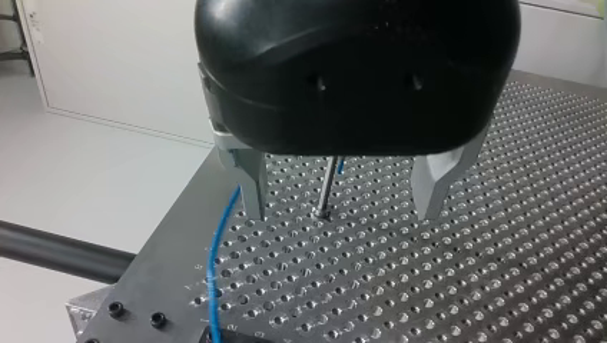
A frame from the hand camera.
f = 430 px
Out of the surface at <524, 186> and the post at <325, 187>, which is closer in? The post at <325, 187>
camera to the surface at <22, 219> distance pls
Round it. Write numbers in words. One hundred thirty-one centimetres
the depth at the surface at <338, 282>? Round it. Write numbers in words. Thirty-five centimetres
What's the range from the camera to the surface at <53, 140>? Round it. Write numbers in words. One hundred sixty-two centimetres
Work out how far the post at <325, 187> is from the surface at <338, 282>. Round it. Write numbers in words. Nine centimetres
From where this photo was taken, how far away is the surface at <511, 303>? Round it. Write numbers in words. Thirty-six centimetres
